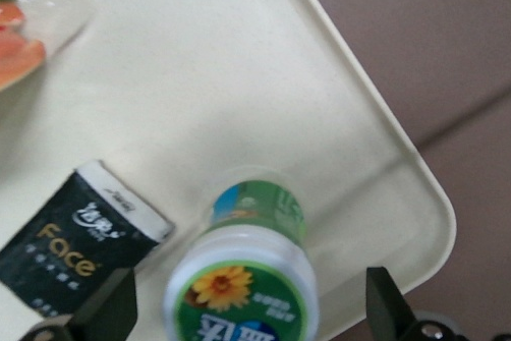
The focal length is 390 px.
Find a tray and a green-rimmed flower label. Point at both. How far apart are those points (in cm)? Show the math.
Tray: at (208, 69), depth ≈ 19.9 cm
Green-rimmed flower label: at (239, 314), depth ≈ 13.1 cm
Difference across the image ≈ 9.7 cm
Depth difference = 19.9 - 13.1 = 6.8 cm
Straight-line distance = √(difference across the image² + depth difference²) = √(9.7² + 6.8²) = 11.8 cm
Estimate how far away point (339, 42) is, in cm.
19.2
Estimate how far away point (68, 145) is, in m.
0.207
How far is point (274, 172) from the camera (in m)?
0.209
